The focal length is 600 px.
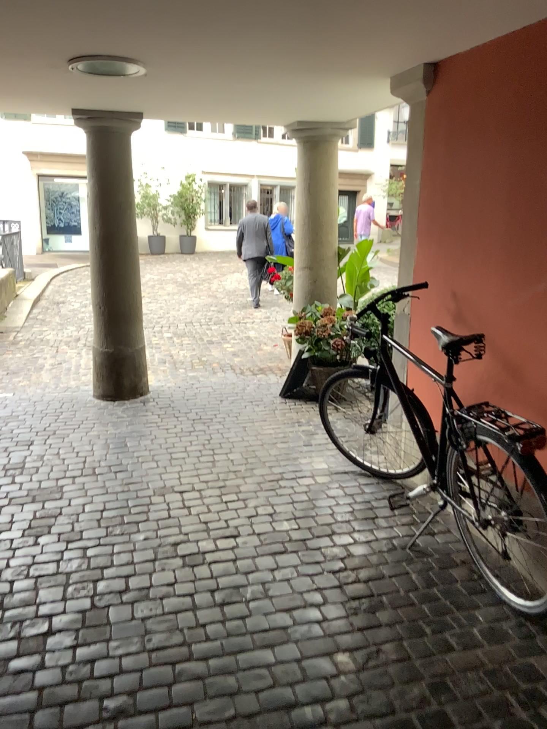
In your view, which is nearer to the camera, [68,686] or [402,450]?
[68,686]

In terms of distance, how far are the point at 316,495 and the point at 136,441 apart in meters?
1.36

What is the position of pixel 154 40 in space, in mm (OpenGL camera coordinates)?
(-490, 1310, -2502)

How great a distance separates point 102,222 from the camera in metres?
4.56

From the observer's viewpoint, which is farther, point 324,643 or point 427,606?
point 427,606

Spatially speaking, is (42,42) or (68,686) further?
(42,42)

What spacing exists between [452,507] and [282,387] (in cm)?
249

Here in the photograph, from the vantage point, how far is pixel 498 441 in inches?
82.7

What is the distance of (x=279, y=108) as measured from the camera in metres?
3.96

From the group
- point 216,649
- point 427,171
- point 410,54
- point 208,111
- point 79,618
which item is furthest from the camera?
point 208,111

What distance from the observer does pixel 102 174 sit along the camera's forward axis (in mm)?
4488

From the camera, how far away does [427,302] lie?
10.2 ft

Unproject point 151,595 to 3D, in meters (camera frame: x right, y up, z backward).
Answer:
(-0.46, -0.91, -2.31)

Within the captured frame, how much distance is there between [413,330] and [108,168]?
263 cm

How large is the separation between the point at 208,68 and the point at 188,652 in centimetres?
257

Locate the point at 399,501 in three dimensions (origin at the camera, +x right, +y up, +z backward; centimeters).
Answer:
(64, -73, -306)

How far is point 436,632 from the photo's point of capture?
6.97 feet

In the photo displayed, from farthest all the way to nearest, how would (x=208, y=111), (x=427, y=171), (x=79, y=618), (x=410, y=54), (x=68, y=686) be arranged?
(x=208, y=111) → (x=427, y=171) → (x=410, y=54) → (x=79, y=618) → (x=68, y=686)

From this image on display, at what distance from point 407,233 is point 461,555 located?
1680 mm

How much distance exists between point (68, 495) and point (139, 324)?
200 centimetres

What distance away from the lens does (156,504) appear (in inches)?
121

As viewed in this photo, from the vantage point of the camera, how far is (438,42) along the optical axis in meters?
2.54

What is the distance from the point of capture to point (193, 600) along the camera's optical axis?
2.29m
